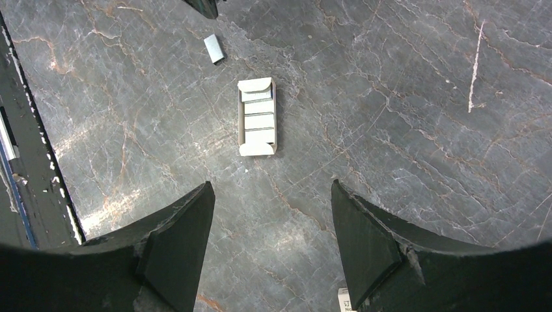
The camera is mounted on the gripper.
Question: Does the spot at pixel (112, 74) fall at a range of less than 40 centimeters from the camera? Answer in JSON.
Answer: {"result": true}

Question: Is it the spot at pixel (304, 283) or the spot at pixel (68, 218) that's farther from the camera? Answer in JSON.
Answer: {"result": "spot at pixel (68, 218)"}

Question: What's the camera depth reading for the spot at pixel (22, 183) (centimetres)? Answer in JSON.
Answer: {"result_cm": 32.1}

